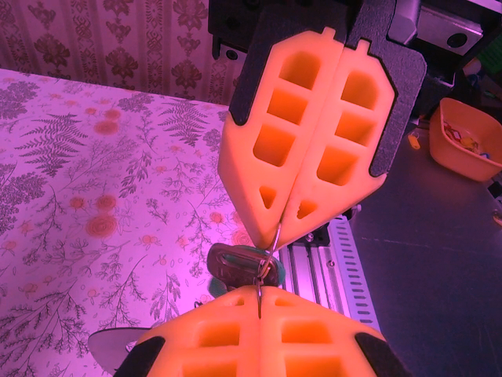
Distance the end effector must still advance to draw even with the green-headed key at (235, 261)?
5 millimetres
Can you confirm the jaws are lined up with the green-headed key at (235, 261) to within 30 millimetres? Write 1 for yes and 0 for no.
1
